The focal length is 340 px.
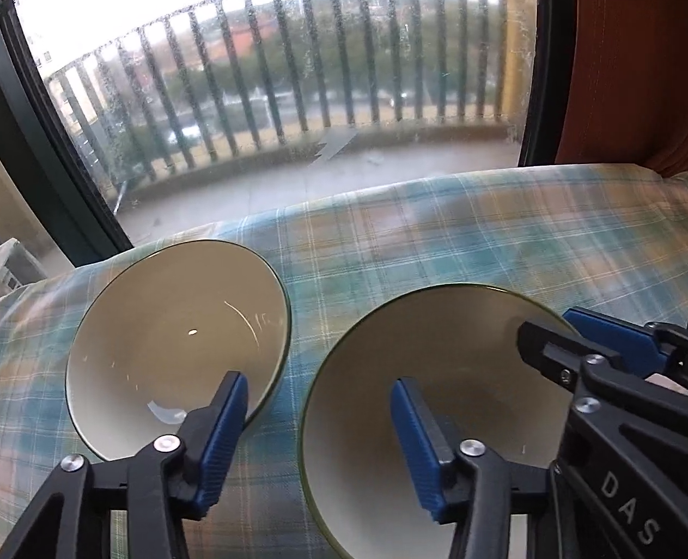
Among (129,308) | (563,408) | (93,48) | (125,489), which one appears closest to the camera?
(125,489)

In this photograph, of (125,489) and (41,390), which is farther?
(41,390)

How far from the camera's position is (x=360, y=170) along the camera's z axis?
1.566ft

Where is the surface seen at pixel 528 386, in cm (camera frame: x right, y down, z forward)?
(8.3, 4.6, 12.8)

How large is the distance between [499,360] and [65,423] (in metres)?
0.289

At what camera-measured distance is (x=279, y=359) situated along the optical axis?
0.125m

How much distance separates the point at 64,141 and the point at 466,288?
0.522m

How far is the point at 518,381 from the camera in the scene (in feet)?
0.429

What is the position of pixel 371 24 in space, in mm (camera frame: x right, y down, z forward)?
(40, -307, 316)

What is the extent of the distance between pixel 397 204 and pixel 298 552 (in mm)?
252

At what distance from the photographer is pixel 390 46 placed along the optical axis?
1.118 feet

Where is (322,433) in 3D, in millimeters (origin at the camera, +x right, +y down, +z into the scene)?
(-7, 54, 109)

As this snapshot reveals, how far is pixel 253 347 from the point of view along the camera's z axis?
161mm

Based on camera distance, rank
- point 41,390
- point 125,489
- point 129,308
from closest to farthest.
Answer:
point 125,489
point 129,308
point 41,390

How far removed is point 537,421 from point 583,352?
0.159 ft

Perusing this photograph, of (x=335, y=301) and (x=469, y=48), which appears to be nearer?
(x=335, y=301)

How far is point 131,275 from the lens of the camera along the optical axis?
0.167 metres

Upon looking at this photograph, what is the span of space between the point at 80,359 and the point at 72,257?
41.1cm

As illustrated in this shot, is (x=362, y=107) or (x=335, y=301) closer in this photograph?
(x=335, y=301)

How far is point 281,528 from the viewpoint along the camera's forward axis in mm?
133

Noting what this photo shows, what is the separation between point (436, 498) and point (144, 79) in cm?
47.6

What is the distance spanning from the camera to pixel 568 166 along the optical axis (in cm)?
28.6

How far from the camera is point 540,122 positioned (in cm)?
41.5
